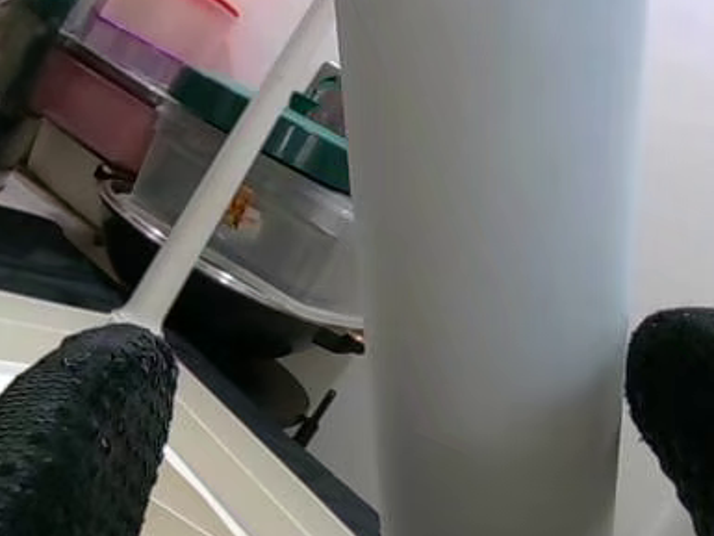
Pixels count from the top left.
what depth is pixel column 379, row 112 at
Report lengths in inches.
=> 3.5 in
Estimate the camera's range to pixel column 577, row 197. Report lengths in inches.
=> 3.4 in
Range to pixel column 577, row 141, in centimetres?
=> 8.6 cm
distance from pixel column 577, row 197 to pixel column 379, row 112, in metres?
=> 0.025 m
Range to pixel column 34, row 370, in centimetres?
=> 8.3 cm
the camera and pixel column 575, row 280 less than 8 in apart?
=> Yes
